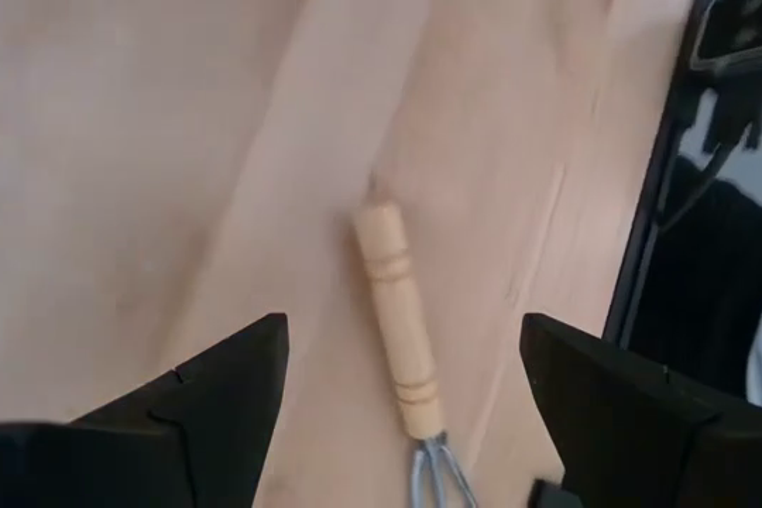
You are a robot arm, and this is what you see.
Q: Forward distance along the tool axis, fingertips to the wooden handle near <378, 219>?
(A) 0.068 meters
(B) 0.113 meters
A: (A) 0.068 meters
